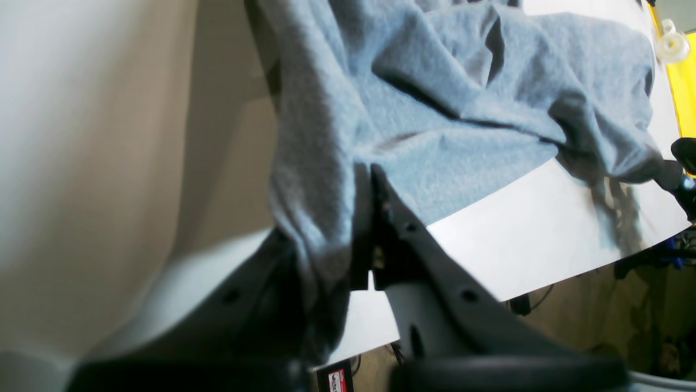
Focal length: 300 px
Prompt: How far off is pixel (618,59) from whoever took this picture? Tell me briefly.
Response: Close to 37.6 cm.

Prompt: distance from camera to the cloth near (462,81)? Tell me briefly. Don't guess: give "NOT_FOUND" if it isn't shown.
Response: Approximately 23.3 cm.

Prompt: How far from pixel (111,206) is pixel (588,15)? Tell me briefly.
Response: Best guess: 59.3 cm.

